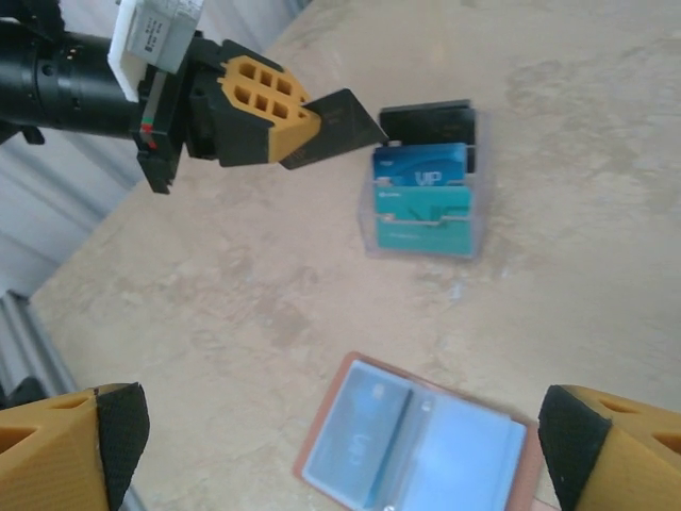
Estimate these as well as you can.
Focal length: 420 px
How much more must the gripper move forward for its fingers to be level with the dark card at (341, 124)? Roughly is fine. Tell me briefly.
20 cm forward.
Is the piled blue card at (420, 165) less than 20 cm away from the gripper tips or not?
No.
